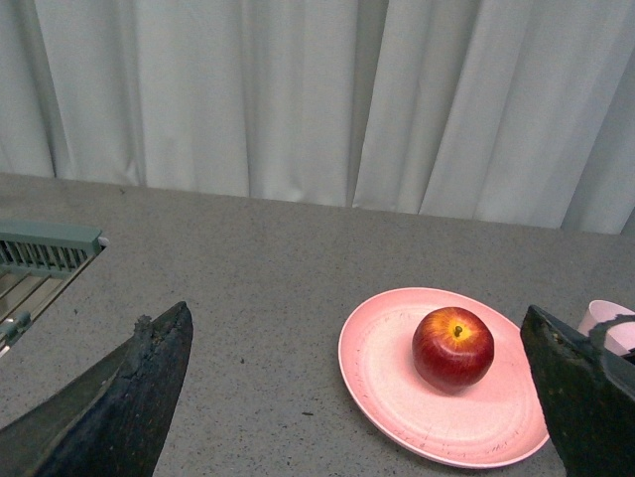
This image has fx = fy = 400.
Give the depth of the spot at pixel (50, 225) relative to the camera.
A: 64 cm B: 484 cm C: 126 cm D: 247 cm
A
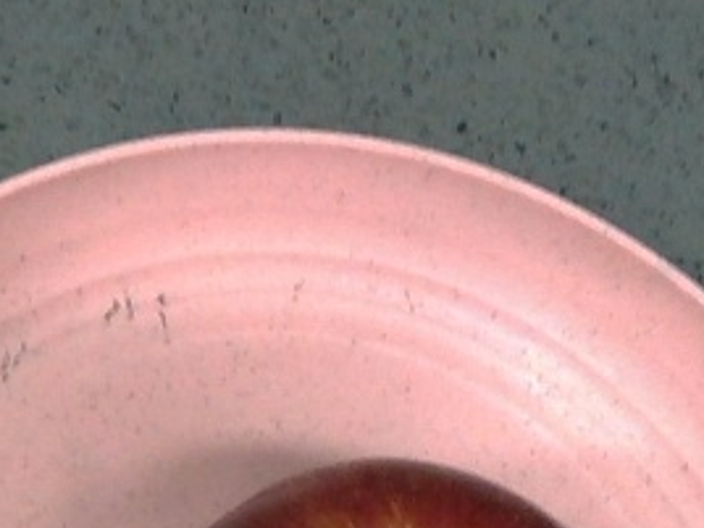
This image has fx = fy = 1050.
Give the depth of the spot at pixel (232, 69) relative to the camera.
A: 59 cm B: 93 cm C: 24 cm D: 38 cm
C
